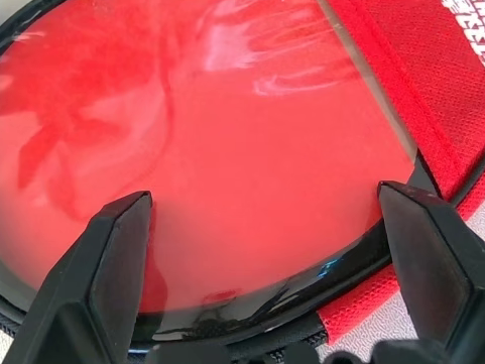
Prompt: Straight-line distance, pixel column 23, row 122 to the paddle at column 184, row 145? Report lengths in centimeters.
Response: 7.1 centimeters

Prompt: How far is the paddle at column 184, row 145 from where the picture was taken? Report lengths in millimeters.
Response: 153 millimeters

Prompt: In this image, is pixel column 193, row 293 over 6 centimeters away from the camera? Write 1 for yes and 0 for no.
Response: 1

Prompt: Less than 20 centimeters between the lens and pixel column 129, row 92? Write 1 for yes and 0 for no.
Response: 1

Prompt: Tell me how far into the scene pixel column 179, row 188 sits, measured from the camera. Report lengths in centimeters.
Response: 14.3 centimeters

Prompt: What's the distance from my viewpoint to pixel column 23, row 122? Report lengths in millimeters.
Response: 164 millimeters

